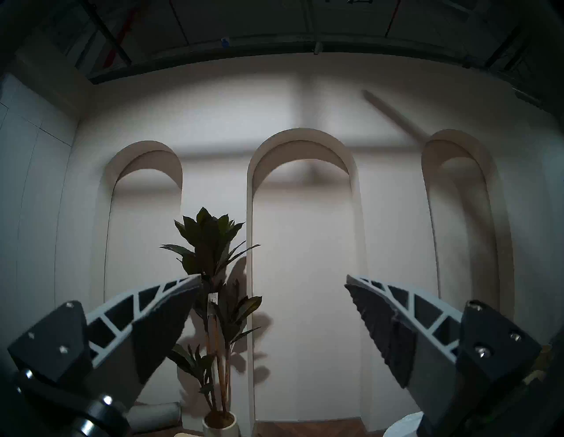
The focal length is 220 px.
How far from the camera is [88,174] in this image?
5.303 ft

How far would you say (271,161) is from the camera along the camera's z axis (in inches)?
69.18

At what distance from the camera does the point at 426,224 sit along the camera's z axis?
1.406 metres

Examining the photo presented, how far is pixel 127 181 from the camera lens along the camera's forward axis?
177.8cm

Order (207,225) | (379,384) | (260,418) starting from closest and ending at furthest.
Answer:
(207,225) < (379,384) < (260,418)

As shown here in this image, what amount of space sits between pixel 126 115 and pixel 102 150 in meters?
0.372

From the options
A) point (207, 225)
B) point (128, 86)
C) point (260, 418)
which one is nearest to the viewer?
point (207, 225)

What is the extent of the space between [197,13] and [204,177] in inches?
124.39

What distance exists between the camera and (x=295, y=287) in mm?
1556

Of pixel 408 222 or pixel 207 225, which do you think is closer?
pixel 207 225

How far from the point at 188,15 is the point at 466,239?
15.060ft

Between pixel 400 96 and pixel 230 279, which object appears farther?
pixel 400 96

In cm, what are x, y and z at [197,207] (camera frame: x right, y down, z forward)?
(-57.1, -7.1, 150.7)

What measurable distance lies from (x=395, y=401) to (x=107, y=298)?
7.630 ft

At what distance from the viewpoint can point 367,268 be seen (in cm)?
137.3

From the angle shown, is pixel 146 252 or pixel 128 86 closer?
pixel 146 252

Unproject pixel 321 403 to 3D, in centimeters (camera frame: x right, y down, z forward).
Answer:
(32.3, 136.8, 137.7)

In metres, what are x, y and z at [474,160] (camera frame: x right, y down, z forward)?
(1.812, -0.521, 1.675)

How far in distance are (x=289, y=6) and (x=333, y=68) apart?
215.0cm

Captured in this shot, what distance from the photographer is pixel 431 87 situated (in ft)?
5.355

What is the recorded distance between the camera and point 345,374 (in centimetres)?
141.2

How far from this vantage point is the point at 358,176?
1497 mm

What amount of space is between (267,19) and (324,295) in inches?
155.44
